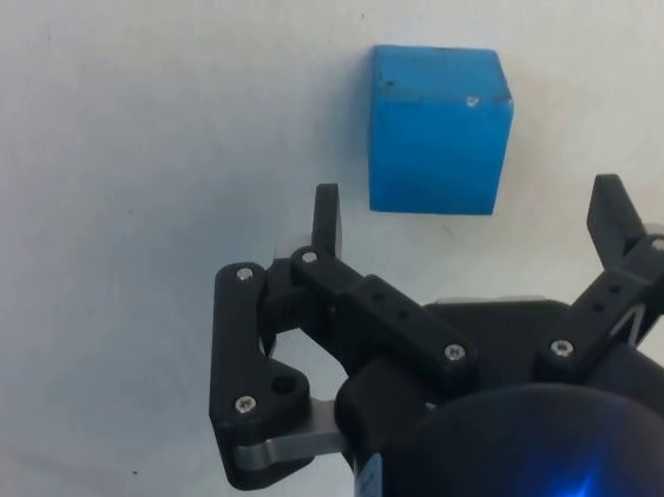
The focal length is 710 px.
> Depth to the blue cube, please.
About 26.4 cm.
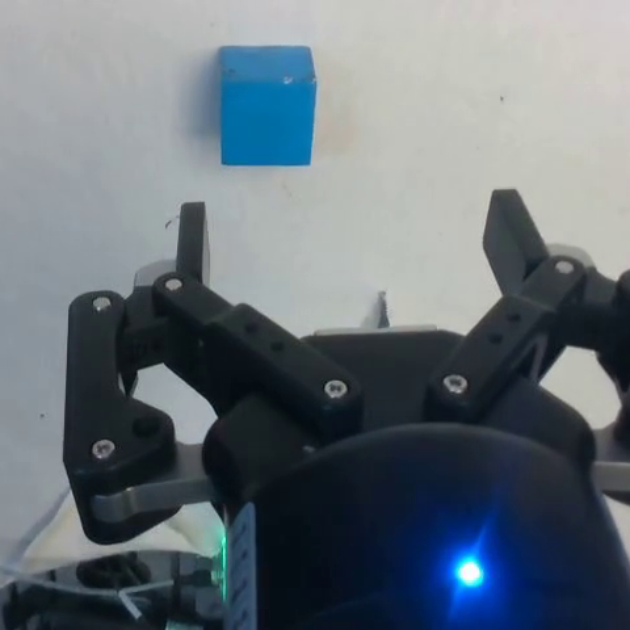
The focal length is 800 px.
> Depth to the blue cube, please.
About 42.4 cm.
